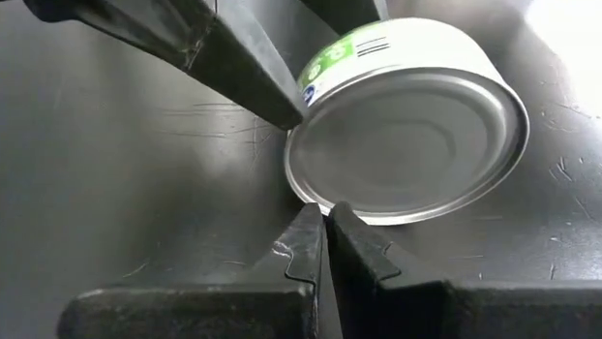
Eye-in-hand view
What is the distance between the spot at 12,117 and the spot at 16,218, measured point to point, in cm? Straight line: 7.1 cm.
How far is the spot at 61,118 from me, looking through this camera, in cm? Approximately 17.6 cm.
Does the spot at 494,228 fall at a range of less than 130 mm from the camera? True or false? False.
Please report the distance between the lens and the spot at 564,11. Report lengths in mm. Its depth is about 367 mm.
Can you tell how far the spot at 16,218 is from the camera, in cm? It's 13.7 cm away.
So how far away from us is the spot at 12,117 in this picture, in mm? Around 172 mm.
